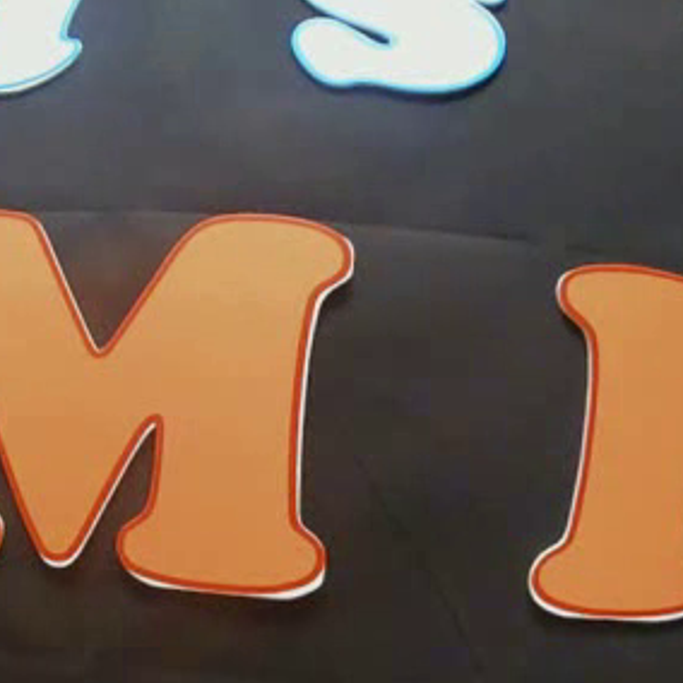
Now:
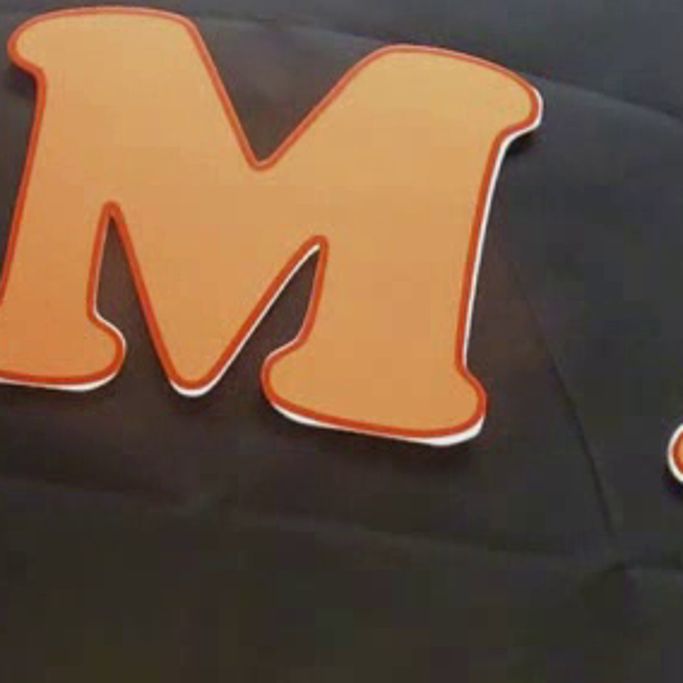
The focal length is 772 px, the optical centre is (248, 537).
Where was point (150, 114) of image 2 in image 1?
[6, 313]
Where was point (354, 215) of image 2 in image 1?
[184, 392]
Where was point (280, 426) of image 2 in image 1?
[141, 590]
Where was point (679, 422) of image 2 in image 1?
[536, 551]
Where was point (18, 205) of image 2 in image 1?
out of view
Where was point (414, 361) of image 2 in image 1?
[252, 523]
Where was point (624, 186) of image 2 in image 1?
[450, 320]
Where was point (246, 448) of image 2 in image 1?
[118, 609]
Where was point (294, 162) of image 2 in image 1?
[128, 346]
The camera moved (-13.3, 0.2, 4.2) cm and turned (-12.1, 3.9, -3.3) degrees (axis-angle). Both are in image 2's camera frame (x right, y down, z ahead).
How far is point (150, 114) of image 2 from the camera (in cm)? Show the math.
Same point in image 1: (6, 313)
Lens distortion: too large to triangulate
Estimated depth ≈ 41.7 cm
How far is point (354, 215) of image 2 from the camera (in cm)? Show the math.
Same point in image 1: (184, 392)
Lens distortion: too large to triangulate
Estimated depth ≈ 43.6 cm
